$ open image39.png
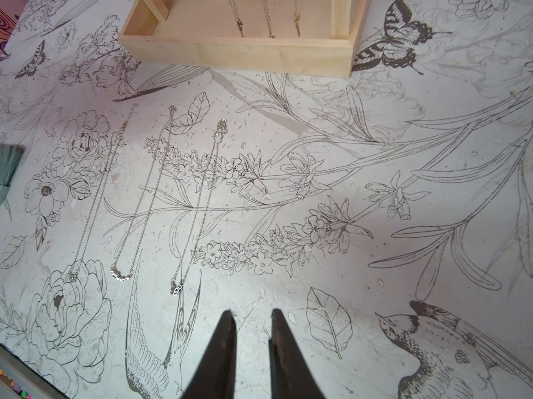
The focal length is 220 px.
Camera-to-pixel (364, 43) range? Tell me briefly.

It's about 238 mm away.

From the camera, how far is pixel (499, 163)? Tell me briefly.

Around 187 mm.

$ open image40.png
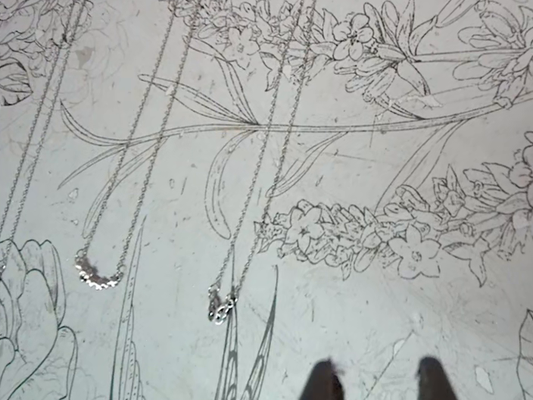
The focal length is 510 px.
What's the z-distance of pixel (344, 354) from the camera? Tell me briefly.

221 mm from the camera.

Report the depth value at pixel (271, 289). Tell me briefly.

It's roughly 240 mm from the lens.

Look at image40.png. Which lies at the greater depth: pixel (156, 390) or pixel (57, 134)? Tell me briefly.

Pixel (57, 134) lies farther out.

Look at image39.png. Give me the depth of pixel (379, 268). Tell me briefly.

189 mm, roughly.

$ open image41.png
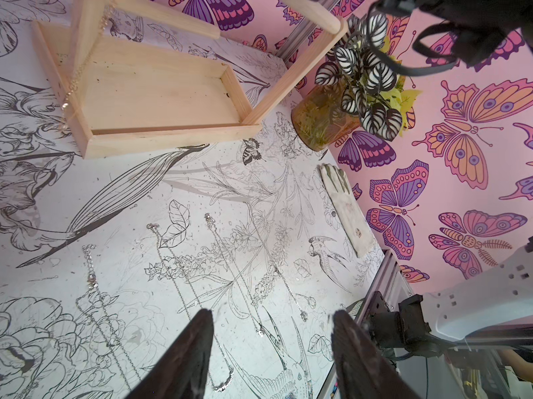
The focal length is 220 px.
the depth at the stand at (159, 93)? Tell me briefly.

Estimated at 372 mm.

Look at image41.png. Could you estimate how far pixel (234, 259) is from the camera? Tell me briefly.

Estimated at 349 mm.

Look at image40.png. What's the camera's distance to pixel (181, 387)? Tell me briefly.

Maybe 259 mm.

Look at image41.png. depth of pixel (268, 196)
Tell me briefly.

Around 454 mm.

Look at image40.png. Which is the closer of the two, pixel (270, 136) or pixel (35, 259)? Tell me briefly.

That would be pixel (270, 136).

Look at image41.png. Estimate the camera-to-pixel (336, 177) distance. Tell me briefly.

Around 650 mm.

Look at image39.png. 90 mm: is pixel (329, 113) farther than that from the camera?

yes

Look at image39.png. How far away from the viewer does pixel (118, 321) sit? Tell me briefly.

That's 232 mm.

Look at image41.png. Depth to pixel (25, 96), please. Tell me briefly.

Its depth is about 257 mm.

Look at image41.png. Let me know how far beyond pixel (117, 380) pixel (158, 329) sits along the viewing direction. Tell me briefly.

Pixel (158, 329) is 35 mm farther back.

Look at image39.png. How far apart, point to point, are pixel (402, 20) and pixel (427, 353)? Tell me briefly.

278 mm

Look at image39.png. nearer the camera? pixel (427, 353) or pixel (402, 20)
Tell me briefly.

Pixel (427, 353) is nearer the lens.

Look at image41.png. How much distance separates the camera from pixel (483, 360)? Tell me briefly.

Maybe 859 mm.

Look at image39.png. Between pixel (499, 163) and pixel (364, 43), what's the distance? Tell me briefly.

Around 156 mm.

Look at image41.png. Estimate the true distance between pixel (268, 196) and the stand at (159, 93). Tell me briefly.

Somewhere around 252 mm.

